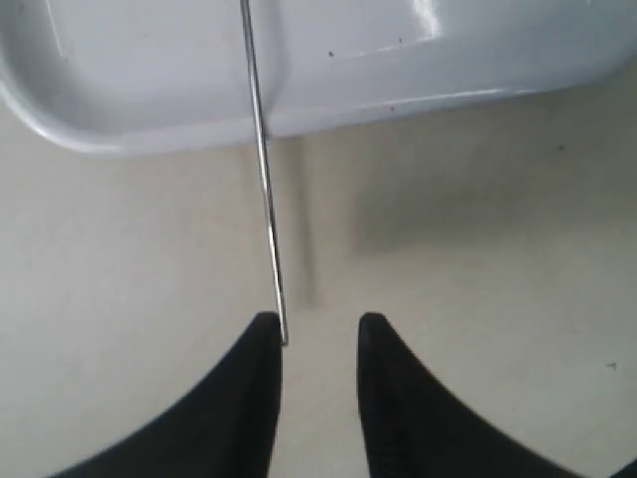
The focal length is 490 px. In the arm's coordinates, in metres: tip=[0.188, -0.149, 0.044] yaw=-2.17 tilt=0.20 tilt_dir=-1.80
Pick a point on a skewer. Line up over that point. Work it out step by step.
Skewer: at (264, 179)
Spot straight below the gripper: (295, 272)
Gap right in the image ≈ -0.010 m
Gap up in the image ≈ 0.033 m
Image right, in the arm's axes = (cos(yaw), sin(yaw)) = (cos(-2.17), sin(-2.17)) = (-0.564, -0.826)
Image up, in the arm's axes = (-sin(yaw), cos(yaw)) = (0.826, -0.564)
Move = gap right × image right + gap up × image up = -0.010 × (-0.564, -0.826) + 0.033 × (0.826, -0.564) = (0.033, -0.010) m
Goal = tip + move = (0.188, -0.149) + (0.033, -0.010) = (0.221, -0.159) m
Length of the move = √(0.033² + (-0.010)²) = 0.034 m
Lined up already (within 0.02 m)? 0.034 ≥ 0.02, so no
